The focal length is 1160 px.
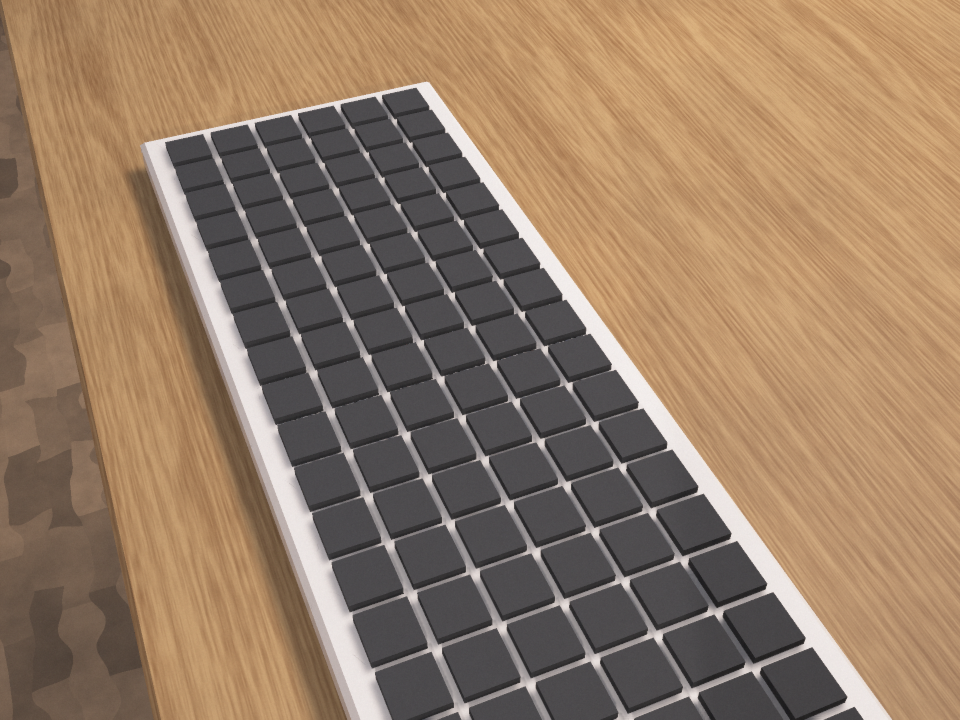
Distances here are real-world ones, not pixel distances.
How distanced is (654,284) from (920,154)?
152 mm

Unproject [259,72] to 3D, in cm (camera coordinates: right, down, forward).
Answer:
(-10.5, -13.7, 55.3)

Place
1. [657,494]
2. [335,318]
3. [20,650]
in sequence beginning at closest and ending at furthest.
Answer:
1. [657,494]
2. [335,318]
3. [20,650]

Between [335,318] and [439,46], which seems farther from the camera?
[439,46]

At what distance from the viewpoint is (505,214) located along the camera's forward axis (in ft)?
1.467

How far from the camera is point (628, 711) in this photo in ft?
0.987

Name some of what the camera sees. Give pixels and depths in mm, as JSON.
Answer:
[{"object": "keyboard", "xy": [469, 441], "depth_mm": 364}]

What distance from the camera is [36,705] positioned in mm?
1267

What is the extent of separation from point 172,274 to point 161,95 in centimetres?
13.1

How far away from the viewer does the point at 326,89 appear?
54.2cm

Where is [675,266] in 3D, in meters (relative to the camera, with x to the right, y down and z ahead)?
(0.076, -0.036, 0.452)

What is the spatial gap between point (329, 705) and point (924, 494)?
0.198 meters

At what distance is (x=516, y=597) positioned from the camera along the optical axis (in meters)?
0.323

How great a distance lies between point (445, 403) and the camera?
0.376 metres

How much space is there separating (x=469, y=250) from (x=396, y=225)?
0.100 ft

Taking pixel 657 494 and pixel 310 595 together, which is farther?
pixel 657 494

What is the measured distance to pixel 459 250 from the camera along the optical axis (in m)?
0.433

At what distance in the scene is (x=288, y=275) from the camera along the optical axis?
1.381 ft
